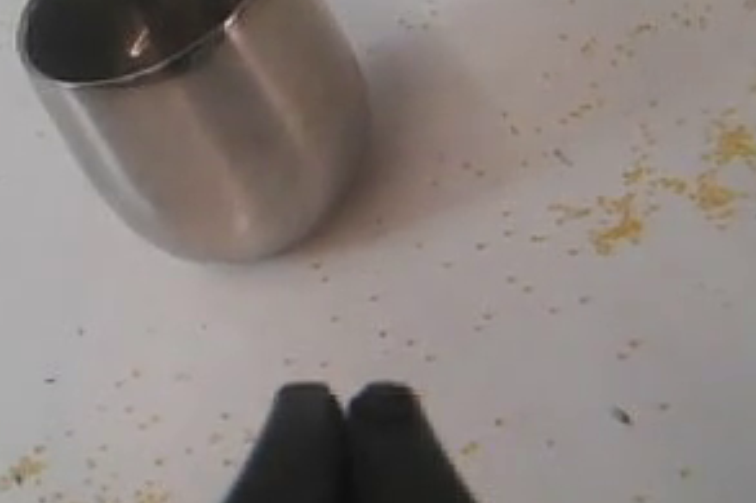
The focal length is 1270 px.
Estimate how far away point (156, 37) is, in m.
0.33
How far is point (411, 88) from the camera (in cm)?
35.6
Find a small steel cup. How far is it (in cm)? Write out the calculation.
Pixel: (184, 52)
Edge pixels: (81, 161), (325, 6)
Size in the image = √((325 - 81)² + (161 - 6)²) = 289 px
Physical size ≈ 6.9 cm
Distance from the camera = focal length · physical size / size in the image = 1270 · 6.9 / 289 = 30.3 cm
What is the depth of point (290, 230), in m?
0.31
